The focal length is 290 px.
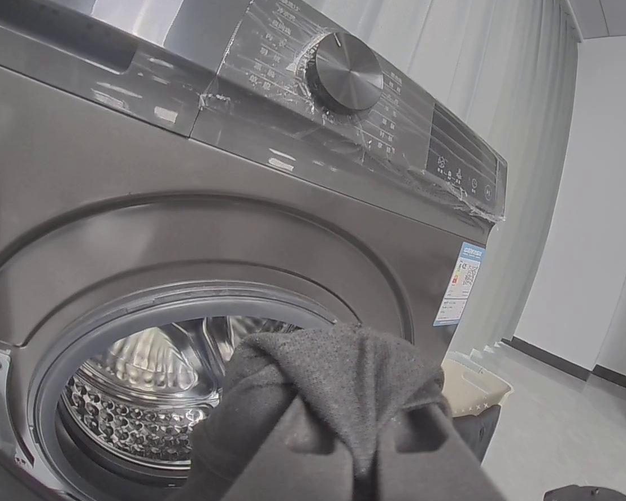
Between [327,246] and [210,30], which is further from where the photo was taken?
[327,246]

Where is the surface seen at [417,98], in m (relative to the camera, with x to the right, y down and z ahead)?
(0.096, -0.140, 0.236)

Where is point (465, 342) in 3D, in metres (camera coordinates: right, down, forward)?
(0.912, 0.599, 1.659)

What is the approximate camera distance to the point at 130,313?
18.8 cm

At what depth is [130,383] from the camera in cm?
47.0

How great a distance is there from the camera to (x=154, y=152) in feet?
0.52

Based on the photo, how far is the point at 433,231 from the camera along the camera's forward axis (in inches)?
11.54

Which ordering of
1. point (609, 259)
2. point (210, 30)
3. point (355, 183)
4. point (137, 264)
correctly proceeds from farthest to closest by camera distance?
point (609, 259) > point (355, 183) > point (137, 264) > point (210, 30)

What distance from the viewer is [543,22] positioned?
1220 millimetres

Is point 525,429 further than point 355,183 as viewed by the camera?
Yes

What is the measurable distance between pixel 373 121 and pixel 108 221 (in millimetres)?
201

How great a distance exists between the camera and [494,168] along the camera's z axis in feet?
1.06

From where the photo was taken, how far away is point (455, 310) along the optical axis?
0.37 m

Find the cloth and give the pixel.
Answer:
[346,369]

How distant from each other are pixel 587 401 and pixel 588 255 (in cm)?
106.9

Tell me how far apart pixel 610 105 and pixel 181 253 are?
3.10 meters

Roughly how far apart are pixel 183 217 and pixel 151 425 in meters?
0.48

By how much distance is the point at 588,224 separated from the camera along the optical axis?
5.420ft
